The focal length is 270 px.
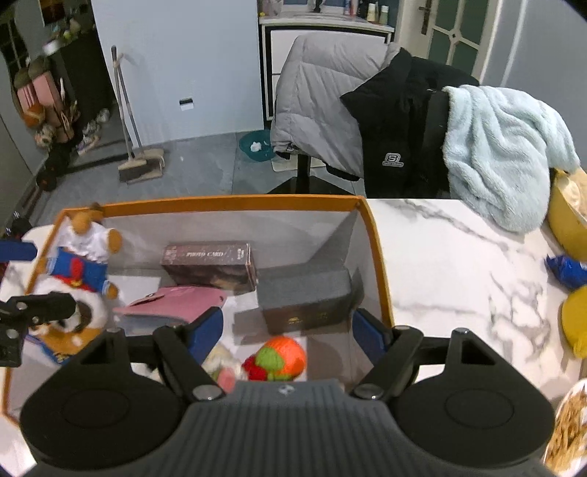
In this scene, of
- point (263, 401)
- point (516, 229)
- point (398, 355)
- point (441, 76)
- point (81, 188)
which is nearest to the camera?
point (263, 401)

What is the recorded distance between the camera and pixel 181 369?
6.5 centimetres

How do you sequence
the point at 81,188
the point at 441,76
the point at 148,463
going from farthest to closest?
the point at 81,188, the point at 441,76, the point at 148,463

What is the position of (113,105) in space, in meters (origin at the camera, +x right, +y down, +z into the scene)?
(-1.662, -1.389, 2.006)

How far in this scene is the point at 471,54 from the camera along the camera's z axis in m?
0.941

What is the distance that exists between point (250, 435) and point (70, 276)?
0.579 feet

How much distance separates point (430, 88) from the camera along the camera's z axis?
438 millimetres

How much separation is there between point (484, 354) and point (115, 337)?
0.388ft

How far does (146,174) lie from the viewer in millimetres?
1413

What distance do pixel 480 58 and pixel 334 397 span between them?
1.621 m

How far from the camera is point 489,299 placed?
245mm

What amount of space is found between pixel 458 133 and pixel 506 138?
0.307 feet

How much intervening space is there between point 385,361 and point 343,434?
3.3cm

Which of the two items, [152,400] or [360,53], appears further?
[360,53]

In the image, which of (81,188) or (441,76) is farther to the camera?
(81,188)

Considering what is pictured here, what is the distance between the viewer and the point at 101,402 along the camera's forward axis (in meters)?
0.044

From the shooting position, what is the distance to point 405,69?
0.462m

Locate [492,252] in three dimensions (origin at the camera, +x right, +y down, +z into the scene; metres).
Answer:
(0.264, 0.006, 0.275)

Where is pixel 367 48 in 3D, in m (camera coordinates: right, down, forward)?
(0.197, -0.477, 0.504)

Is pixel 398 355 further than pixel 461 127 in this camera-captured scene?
No

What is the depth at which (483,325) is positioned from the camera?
0.231 meters

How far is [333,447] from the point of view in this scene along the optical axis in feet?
0.129

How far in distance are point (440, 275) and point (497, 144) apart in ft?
0.914
